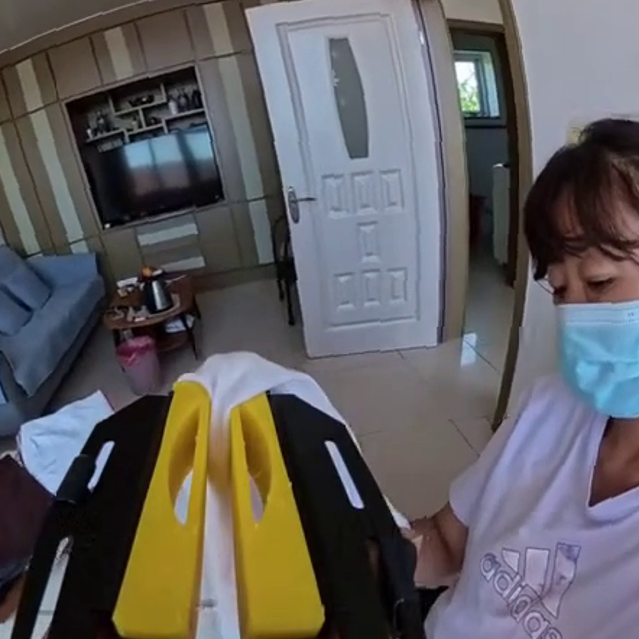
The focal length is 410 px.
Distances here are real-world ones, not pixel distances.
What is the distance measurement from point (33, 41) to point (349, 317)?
3.53 meters

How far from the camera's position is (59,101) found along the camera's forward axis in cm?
281.5

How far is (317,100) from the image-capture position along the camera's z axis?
197.2cm

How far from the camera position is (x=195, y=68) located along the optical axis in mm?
3053

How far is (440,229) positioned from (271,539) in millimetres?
2444

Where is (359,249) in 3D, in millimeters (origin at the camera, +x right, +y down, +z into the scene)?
(232, -393, 2327)

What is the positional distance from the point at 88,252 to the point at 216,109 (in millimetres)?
1758

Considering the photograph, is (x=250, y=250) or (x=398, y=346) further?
(x=250, y=250)

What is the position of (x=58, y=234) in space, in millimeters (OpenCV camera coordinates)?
(-2353, -883, 3227)

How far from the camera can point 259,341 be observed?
113.17 inches

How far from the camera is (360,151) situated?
2108 millimetres

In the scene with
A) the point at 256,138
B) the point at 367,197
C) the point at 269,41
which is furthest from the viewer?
the point at 256,138

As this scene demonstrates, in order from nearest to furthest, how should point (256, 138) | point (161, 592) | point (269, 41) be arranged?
1. point (161, 592)
2. point (269, 41)
3. point (256, 138)

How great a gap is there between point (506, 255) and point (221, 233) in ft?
8.77

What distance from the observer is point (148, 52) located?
288.7cm

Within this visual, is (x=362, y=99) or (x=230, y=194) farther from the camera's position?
(x=230, y=194)

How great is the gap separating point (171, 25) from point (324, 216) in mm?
2356

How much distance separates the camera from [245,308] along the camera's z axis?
3.44 m

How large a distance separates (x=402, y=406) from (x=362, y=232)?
0.96 metres

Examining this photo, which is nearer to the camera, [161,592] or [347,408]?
[161,592]

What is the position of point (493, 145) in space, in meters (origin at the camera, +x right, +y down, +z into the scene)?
(1.900, -1.826, 4.047)

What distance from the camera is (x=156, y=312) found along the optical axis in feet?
7.92

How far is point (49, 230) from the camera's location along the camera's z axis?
318.7cm
